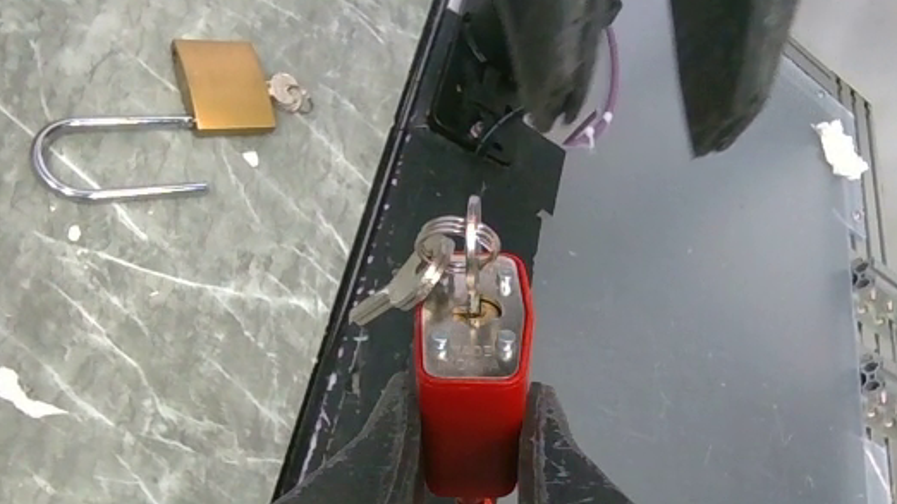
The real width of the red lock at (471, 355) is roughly 17 mm.
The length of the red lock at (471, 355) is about 34 mm.
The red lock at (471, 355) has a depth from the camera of 115 mm.
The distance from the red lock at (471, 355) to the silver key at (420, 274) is 18 mm.
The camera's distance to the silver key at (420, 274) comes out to 124 mm.
